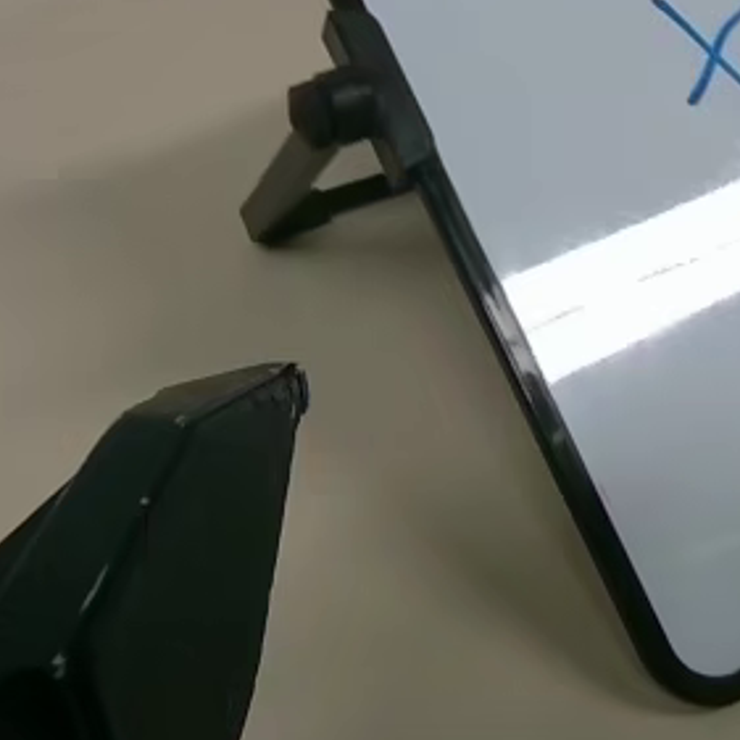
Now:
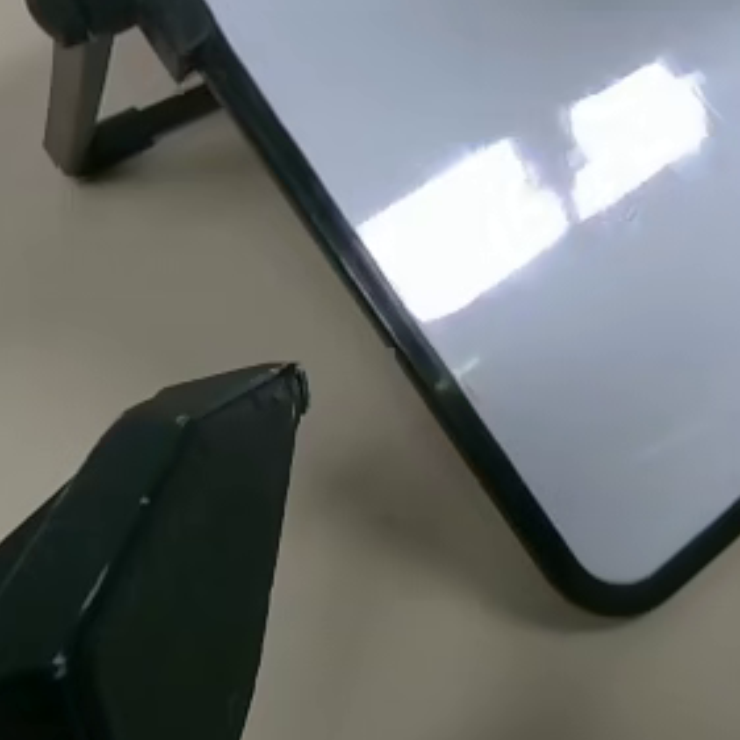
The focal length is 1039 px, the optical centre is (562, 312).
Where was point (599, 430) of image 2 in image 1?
[705, 535]
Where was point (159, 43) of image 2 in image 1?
[385, 154]
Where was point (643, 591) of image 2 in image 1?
[729, 684]
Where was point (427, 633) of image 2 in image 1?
[528, 692]
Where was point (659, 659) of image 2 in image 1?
out of view
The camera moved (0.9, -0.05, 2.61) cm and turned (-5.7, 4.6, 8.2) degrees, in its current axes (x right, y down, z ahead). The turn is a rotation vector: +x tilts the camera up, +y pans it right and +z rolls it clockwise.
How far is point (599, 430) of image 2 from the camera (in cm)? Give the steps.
In image 1: (705, 535)
Lens distortion: small
Corrected for the turn = (705, 535) rotated by (5.7, -4.6, -8.2) degrees = (642, 412)
Disparity in x = 642 - 599 = 43 px
Pixels from centre = 642 - 562 = 80 px
Depth = (focal length · move right - pixels from centre · move ahead) / disparity = (1039 · 0.9 - 80 · 2.61) / 43 = (935.1 - 208.8) / 43 = 726.3 / 43 = 16.9 cm
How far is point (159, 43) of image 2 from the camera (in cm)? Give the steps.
In image 1: (385, 154)
Lens distortion: small
Corrected for the turn = (385, 154) rotated by (5.7, -4.6, -8.2) degrees = (264, 77)
Disparity in x = 264 - 159 = 105 px
Pixels from centre = 264 - 562 = -298 px
Depth = (focal length · move right - pixels from centre · move ahead) / disparity = (1039 · 0.9 - (-298) · 2.61) / 105 = (935.1 - (-777.78)) / 105 = 1712.88 / 105 = 16.3 cm
